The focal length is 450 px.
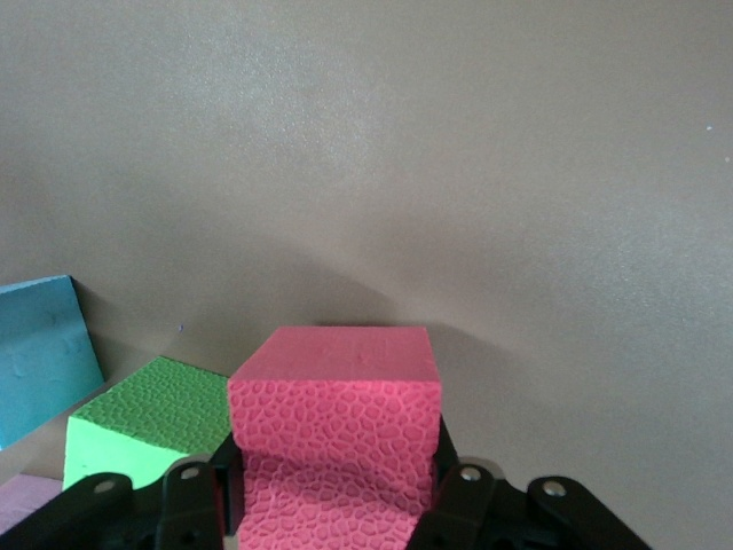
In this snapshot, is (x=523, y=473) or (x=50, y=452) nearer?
(x=523, y=473)

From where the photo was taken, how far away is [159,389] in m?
0.20

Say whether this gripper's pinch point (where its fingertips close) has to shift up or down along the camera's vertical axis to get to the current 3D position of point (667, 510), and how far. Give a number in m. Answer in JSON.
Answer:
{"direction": "down", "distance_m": 0.048}

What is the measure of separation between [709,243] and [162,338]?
0.25 metres

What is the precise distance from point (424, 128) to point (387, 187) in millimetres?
28

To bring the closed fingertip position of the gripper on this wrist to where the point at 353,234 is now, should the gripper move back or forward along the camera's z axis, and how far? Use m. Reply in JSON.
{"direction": "forward", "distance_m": 0.033}

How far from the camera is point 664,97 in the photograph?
0.568 feet

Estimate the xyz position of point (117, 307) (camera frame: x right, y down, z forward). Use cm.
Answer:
(-12.5, 1.4, 21.8)

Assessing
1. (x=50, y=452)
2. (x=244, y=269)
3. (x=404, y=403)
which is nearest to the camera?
(x=404, y=403)

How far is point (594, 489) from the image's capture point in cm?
21.2

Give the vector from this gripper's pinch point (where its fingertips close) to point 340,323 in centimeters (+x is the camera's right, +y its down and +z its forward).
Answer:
(-0.3, -4.2, 4.4)

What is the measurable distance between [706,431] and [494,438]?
94 mm

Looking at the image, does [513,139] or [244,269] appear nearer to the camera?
[513,139]

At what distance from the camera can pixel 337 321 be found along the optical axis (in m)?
0.21

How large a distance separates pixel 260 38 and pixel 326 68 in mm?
31

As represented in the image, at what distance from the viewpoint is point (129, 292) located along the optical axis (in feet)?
0.71

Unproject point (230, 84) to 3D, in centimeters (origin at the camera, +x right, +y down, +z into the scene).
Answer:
(-6.0, -8.4, 18.9)

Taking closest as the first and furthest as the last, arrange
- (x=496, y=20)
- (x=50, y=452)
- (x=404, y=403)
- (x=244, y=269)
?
(x=404, y=403) < (x=496, y=20) < (x=244, y=269) < (x=50, y=452)

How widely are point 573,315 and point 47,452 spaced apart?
0.28 m

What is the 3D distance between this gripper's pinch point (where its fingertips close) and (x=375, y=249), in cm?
8.4

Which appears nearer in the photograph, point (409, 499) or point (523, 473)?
point (409, 499)

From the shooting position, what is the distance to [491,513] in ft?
0.34

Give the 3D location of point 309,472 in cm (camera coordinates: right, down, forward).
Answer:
(-1.8, 5.7, 13.1)

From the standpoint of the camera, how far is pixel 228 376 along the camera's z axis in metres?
0.22

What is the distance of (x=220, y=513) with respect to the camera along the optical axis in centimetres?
9.4

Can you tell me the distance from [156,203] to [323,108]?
89mm

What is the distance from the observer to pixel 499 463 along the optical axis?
0.21 meters
